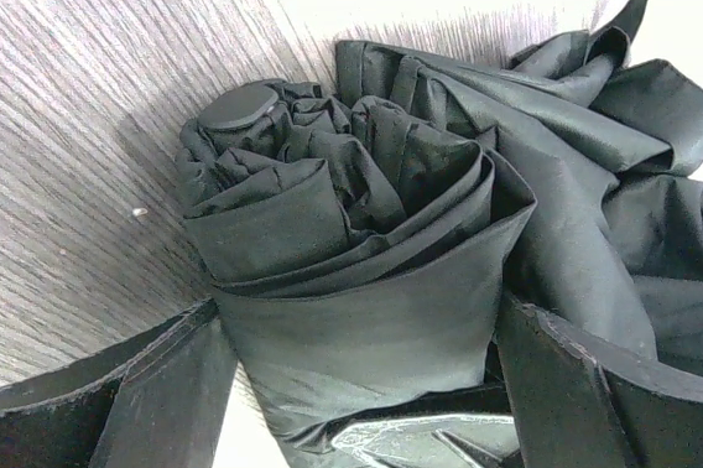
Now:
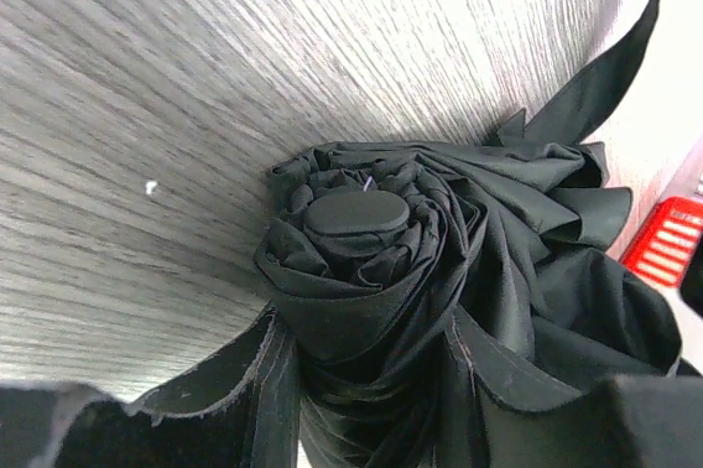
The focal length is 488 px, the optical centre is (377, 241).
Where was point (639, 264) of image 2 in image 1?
hidden
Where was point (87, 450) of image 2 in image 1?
on the gripper
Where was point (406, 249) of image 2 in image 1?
moved
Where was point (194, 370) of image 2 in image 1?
on the gripper
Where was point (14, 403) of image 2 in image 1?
on the gripper
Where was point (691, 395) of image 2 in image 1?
on the gripper
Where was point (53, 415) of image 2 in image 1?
on the gripper
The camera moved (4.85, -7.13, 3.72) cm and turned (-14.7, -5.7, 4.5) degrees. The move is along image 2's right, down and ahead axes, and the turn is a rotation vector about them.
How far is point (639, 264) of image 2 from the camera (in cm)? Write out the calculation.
Match in image 1: hidden, so can't triangulate
Depth by eye ≈ 55.4 cm
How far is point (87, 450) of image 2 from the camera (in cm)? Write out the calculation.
Match in image 1: it moves with the camera, so can't triangulate
Depth by eye ≈ 3.7 cm
